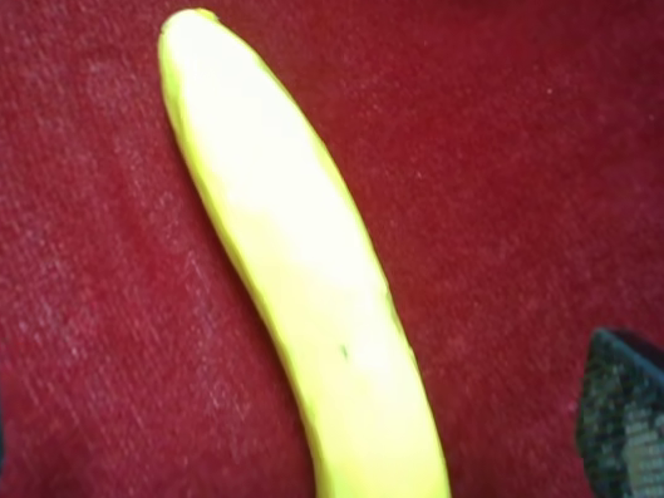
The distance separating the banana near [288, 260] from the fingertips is 2.2 in.
